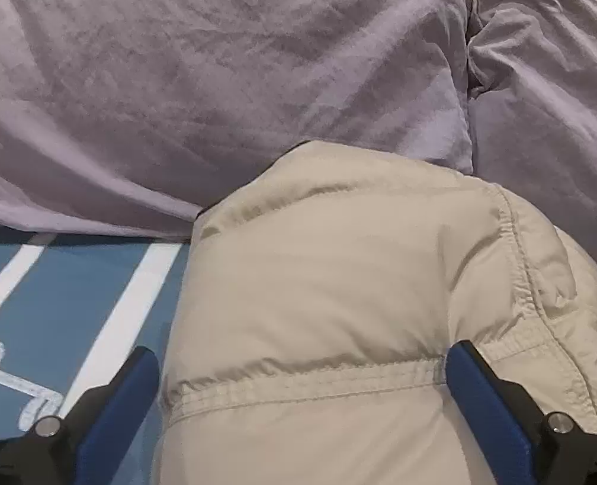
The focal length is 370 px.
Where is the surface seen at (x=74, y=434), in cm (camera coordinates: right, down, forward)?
(-5.3, 4.4, 6.4)

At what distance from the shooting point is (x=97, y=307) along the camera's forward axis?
244 mm

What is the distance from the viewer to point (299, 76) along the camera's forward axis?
27.1 cm

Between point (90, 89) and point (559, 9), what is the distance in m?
0.45

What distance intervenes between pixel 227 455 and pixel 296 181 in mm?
109

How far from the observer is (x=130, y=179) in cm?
28.5

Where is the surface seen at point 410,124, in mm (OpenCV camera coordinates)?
(99, -106, 301)

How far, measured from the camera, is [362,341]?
0.356ft

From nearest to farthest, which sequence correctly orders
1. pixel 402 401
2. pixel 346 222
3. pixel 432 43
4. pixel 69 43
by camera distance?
pixel 402 401 → pixel 346 222 → pixel 69 43 → pixel 432 43

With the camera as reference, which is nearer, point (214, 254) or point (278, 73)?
point (214, 254)

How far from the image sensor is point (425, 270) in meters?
0.12

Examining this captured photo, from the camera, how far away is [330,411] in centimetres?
9.8

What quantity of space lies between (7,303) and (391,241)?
0.961 feet

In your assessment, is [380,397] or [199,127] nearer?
[380,397]

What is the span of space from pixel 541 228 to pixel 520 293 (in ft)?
0.14

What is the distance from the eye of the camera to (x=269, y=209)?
0.496ft

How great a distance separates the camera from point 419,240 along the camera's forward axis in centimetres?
12.9

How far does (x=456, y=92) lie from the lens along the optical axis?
0.31 m

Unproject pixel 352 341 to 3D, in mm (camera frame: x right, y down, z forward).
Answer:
(16, 31, 108)

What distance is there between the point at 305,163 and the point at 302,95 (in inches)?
5.59

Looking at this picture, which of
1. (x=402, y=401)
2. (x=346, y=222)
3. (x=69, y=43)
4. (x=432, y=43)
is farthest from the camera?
(x=432, y=43)

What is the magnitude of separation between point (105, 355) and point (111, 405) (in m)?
0.16

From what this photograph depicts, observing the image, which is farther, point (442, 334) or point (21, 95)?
point (21, 95)
